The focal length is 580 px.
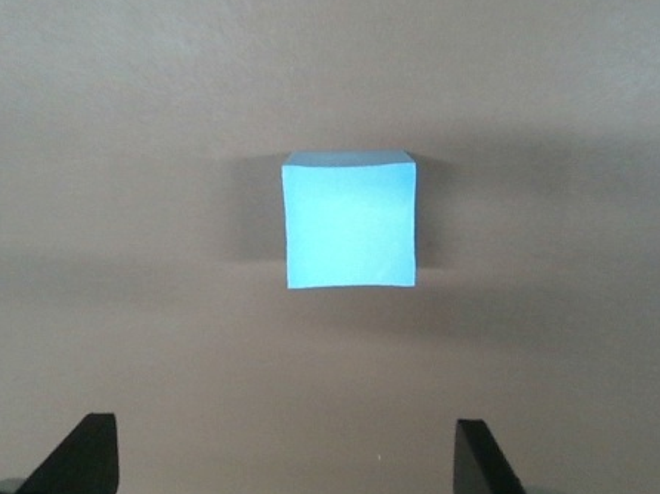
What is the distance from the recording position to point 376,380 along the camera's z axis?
0.351 m

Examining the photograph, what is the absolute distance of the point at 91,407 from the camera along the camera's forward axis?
0.361 m

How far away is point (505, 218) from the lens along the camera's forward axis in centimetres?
32.4

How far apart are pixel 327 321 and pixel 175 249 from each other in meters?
0.099

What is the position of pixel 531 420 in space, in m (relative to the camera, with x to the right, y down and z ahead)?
(0.124, 0.107, 0.355)

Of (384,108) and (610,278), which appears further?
(610,278)

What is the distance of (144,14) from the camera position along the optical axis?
0.990 ft

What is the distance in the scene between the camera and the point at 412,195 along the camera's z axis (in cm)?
26.3

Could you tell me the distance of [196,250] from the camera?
334 millimetres

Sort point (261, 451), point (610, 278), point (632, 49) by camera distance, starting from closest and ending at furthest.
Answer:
point (632, 49) < point (610, 278) < point (261, 451)

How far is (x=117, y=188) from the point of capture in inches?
12.82

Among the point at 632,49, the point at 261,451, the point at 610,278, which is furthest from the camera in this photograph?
the point at 261,451

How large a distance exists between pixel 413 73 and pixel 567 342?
18.2 centimetres

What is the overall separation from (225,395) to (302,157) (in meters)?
0.159

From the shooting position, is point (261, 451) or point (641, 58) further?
point (261, 451)

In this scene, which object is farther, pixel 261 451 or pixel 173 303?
pixel 261 451

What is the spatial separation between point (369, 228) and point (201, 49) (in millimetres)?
137

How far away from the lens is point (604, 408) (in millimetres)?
352

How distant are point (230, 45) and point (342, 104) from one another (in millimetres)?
68

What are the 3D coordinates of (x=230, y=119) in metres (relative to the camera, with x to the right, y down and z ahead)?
(-0.055, -0.071, 0.315)

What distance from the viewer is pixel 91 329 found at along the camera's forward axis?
0.347m

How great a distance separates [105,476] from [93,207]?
0.216 m

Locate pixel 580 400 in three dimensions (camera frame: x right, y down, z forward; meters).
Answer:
(0.152, 0.093, 0.351)
